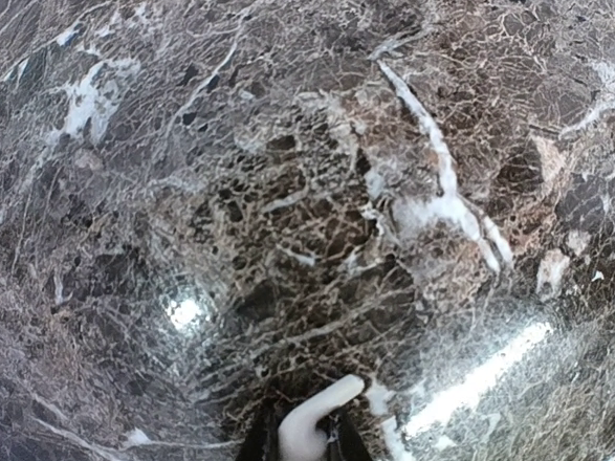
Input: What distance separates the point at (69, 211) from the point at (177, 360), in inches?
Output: 2.3 in
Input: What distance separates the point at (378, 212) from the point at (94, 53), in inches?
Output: 4.2 in
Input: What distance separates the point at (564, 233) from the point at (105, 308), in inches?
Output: 5.8 in
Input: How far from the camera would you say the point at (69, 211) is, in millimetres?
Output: 97 mm
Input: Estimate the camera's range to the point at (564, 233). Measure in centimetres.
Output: 9.5 cm
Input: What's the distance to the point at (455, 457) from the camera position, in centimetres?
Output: 9.4 cm
